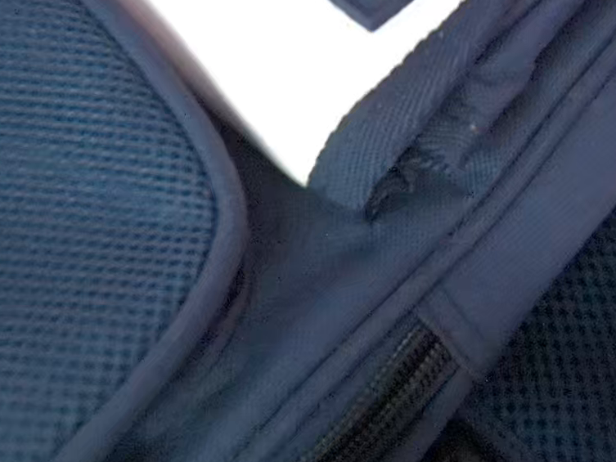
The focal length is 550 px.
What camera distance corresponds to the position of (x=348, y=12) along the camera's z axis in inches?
3.94

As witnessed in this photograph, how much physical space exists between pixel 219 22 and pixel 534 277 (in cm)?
7.4

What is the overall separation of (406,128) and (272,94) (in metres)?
0.026

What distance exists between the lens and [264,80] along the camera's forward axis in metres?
0.103

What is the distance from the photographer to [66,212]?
0.103 m

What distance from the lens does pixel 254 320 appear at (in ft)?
0.328

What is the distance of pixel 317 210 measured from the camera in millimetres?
102

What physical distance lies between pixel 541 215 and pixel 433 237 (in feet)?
0.075

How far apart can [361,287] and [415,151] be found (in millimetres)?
24

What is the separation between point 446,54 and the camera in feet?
0.303

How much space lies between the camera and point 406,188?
9.8 cm

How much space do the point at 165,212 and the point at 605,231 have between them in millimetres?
88

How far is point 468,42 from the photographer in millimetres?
92

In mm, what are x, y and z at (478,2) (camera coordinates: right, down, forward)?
(31, -39, 93)

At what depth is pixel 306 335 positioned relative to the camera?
0.315 ft

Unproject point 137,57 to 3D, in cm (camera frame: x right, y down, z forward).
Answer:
(-2.8, -2.9, 10.7)

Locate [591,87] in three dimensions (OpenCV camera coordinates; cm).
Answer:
(5.6, -2.7, 9.9)

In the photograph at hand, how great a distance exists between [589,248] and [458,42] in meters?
0.054
